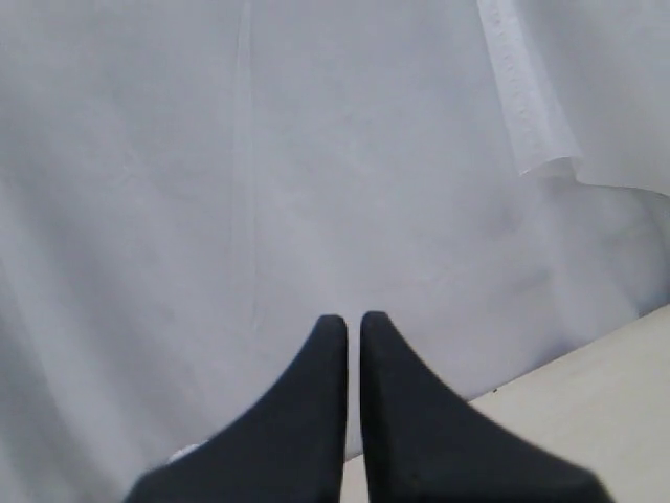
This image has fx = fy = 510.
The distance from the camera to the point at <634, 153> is 69 centimetres.
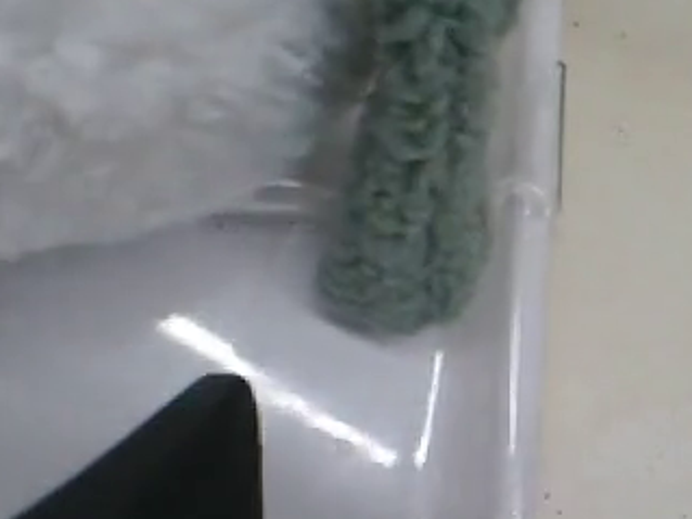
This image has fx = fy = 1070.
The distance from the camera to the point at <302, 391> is 22 centimetres.
